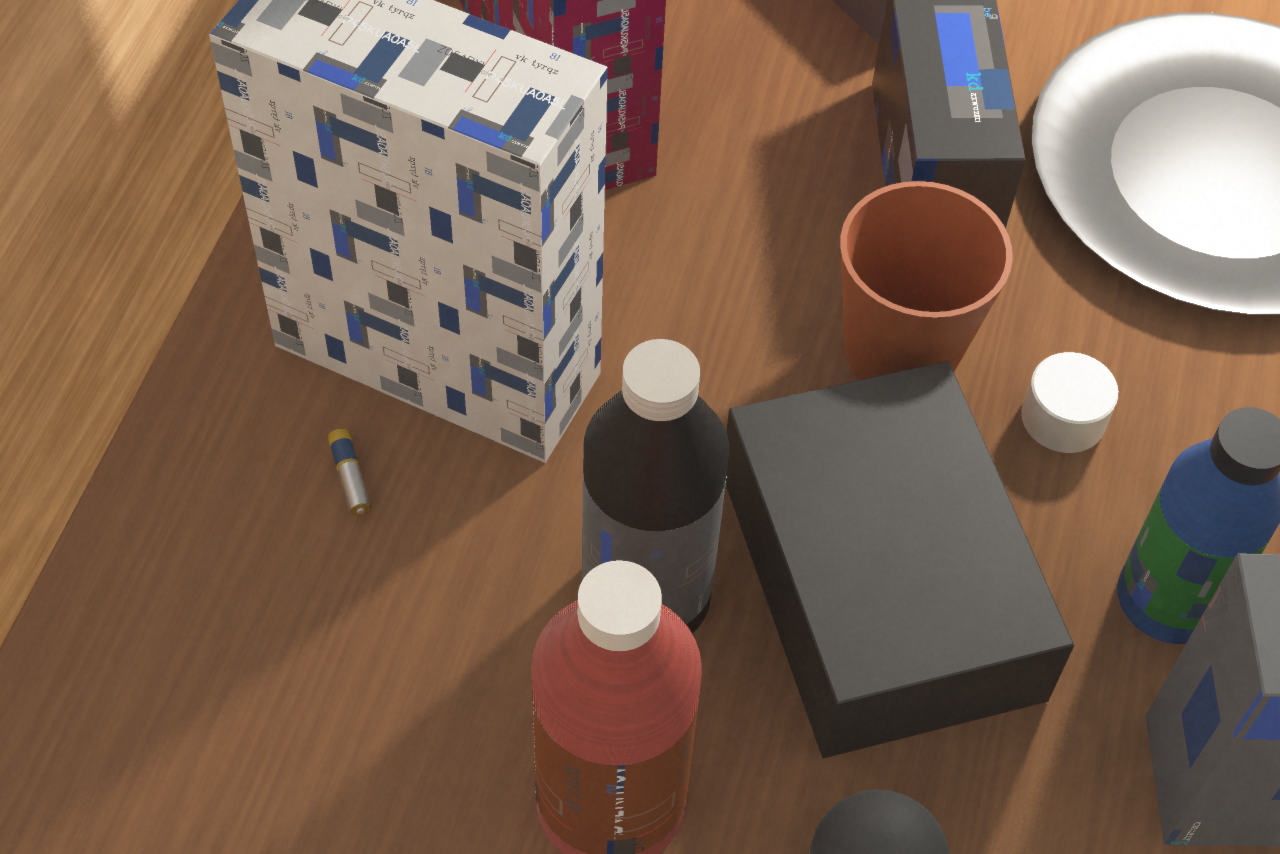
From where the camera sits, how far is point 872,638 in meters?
0.851

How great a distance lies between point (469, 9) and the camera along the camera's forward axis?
1.108m

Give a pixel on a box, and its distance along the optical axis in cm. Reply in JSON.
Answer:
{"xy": [424, 204], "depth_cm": 83.6}

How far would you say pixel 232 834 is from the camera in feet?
2.806

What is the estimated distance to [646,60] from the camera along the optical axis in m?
0.984

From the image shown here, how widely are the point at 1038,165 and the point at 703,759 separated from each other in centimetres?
37.9

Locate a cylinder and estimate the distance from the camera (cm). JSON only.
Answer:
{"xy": [1069, 402], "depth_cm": 95.7}

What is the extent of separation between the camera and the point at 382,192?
0.844 meters

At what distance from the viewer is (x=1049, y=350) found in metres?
1.008

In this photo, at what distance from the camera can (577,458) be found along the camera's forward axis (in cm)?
96.4

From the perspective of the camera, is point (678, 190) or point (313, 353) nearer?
point (313, 353)

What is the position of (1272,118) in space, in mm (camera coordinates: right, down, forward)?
(346, -169, 1093)

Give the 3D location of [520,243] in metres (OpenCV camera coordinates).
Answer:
(-0.049, -0.076, 0.826)

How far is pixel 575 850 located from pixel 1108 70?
535mm

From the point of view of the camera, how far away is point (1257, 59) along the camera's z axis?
3.631 ft

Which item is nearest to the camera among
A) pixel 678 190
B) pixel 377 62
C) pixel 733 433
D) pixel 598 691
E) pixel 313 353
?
pixel 598 691

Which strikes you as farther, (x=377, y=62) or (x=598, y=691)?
(x=377, y=62)

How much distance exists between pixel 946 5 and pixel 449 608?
15.90 inches

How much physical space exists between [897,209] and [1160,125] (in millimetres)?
210
